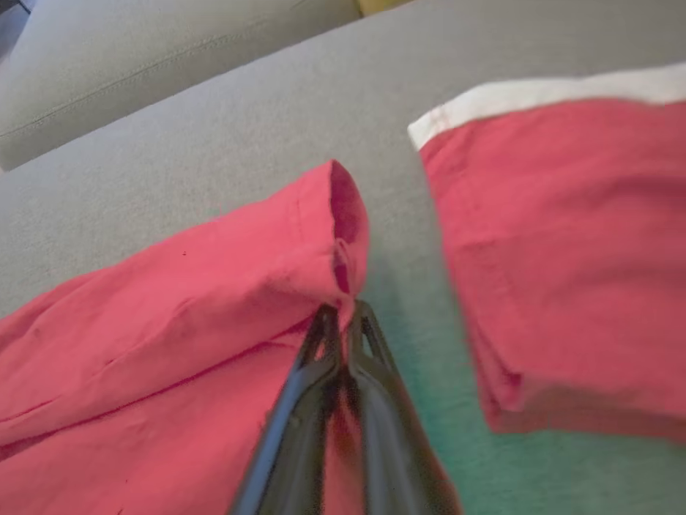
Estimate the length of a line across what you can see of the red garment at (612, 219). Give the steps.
True span ≈ 13.3 cm
Edges: (612, 99), (612, 432)
Span in the image = 432 − 99 = 333 px
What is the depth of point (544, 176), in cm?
14.1
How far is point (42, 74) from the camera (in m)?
0.465
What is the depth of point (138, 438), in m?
0.139
